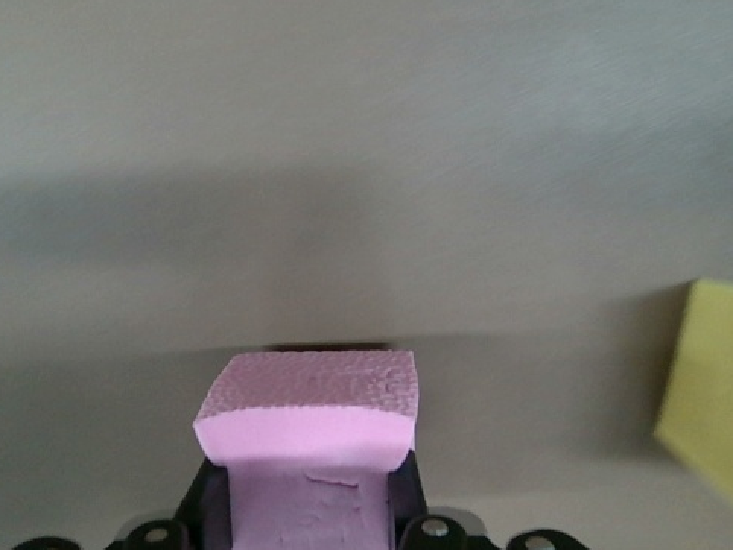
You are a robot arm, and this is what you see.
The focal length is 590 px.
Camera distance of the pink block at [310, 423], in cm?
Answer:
approximately 14.0 cm
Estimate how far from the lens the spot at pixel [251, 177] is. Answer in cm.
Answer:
approximately 20.0 cm
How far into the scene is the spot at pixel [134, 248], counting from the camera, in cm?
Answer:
approximately 20.4 cm
